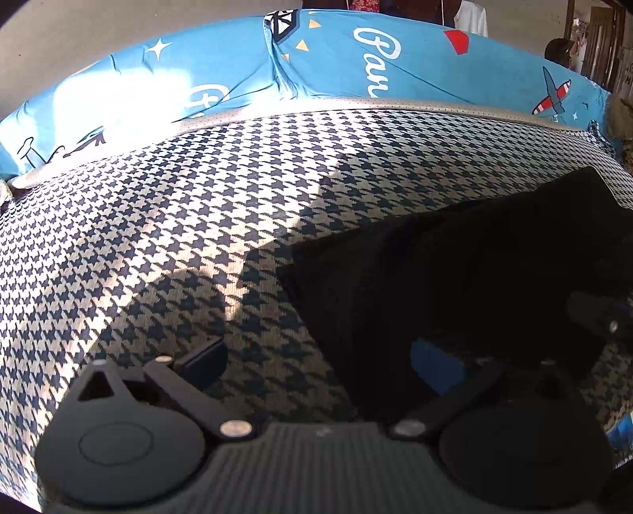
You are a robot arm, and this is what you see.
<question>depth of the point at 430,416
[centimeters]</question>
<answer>That's 6.1 centimeters.</answer>
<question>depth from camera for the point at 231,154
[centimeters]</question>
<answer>Its depth is about 32.5 centimeters.</answer>
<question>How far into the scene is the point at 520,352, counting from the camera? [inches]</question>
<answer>The camera is 6.3 inches from the point at 520,352.</answer>
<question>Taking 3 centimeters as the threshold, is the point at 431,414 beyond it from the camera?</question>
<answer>yes</answer>
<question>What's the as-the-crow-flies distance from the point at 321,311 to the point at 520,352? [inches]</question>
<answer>I'd say 5.5 inches.</answer>
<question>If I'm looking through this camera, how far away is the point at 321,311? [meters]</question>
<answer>Roughly 0.187 meters.</answer>
